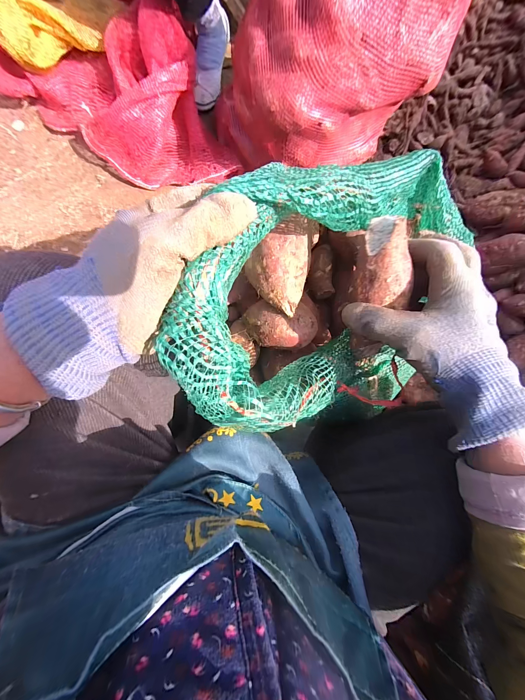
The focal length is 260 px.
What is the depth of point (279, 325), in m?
0.277
